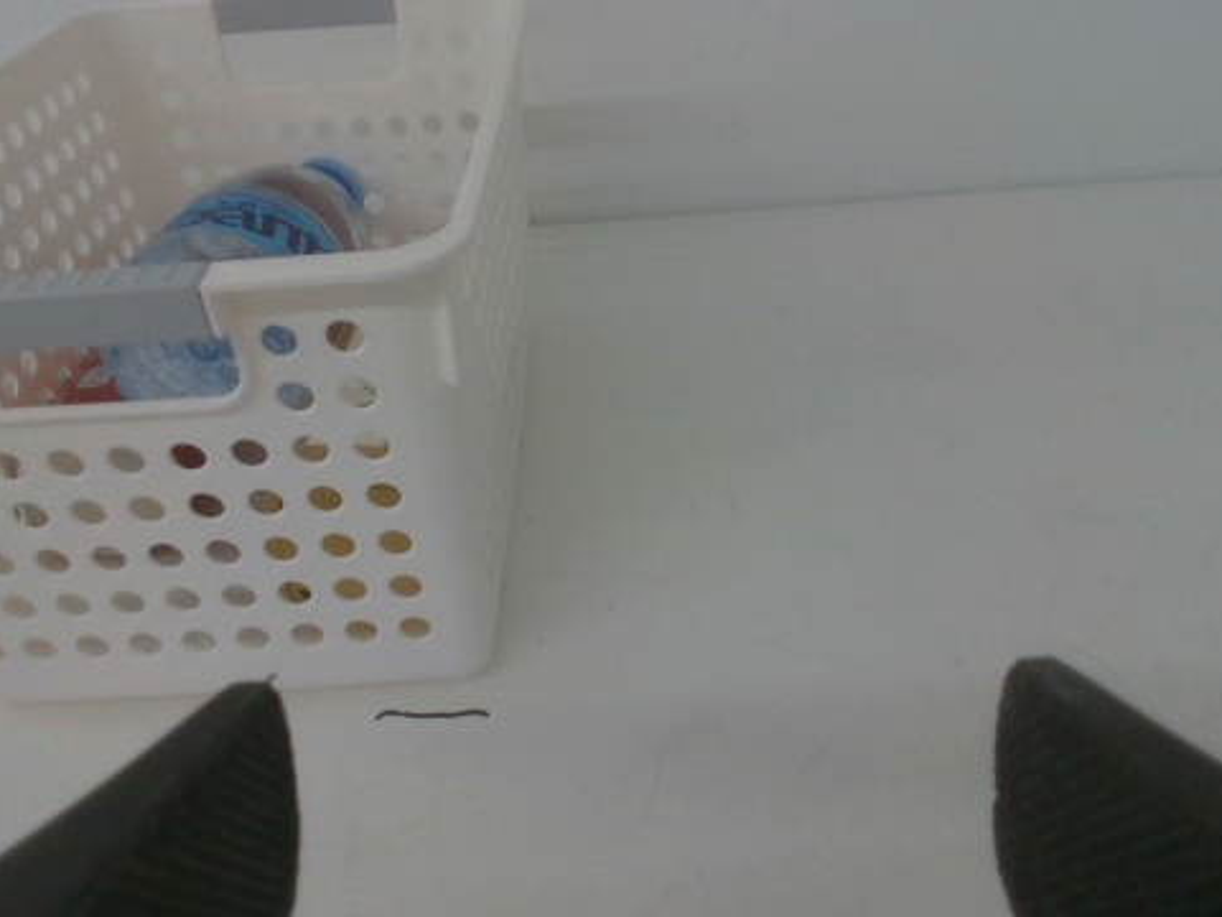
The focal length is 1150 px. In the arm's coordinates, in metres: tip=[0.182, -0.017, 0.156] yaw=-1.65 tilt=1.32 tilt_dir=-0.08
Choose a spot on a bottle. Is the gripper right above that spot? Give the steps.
Bottle: pixel (283, 212)
Going straight down, the gripper lands: below the picture
Gap right in the picture ≈ -0.106 m
Gap up in the picture ≈ 0.266 m
Picture right, in the arm's axes = (cos(yaw), sin(yaw)) = (cos(-1.65), sin(-1.65)) = (-0.079, -0.997)
Picture up, in the arm's axes = (-sin(yaw), cos(yaw)) = (0.997, -0.079)
Move = gap right · picture right + gap up · picture up = -0.106 · (-0.079, -0.997) + 0.266 · (0.997, -0.079) = (0.274, 0.085) m
New position = tip + move = (0.182, -0.017) + (0.274, 0.085) = (0.456, 0.068) m
Length of the move = √(0.274² + 0.085²) = 0.287 m
Lined up (within 0.02 m)? 0.287 ≥ 0.02, so no
